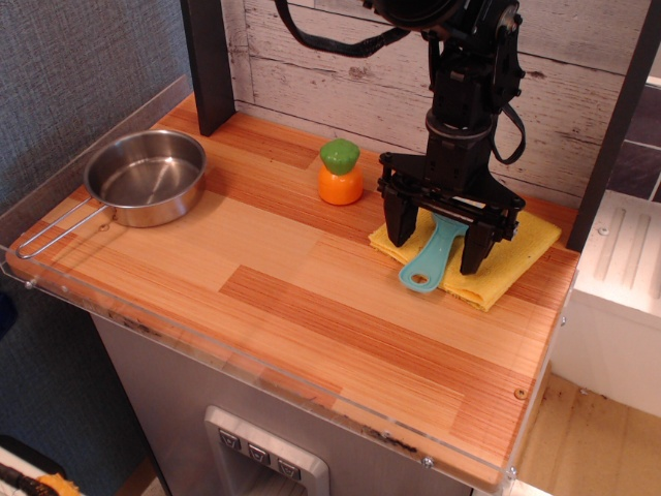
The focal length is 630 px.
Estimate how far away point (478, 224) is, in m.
0.41
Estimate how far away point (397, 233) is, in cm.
45.4
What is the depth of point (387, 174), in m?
0.44
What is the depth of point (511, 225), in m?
0.41
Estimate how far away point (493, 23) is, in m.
0.32
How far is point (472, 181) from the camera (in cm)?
41.3
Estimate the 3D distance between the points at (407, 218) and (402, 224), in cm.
0.8
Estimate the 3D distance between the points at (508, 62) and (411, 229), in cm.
15.5
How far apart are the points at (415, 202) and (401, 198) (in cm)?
1.3
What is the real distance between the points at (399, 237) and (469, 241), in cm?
5.7
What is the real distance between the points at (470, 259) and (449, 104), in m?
0.11
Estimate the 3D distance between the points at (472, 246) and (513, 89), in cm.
10.4
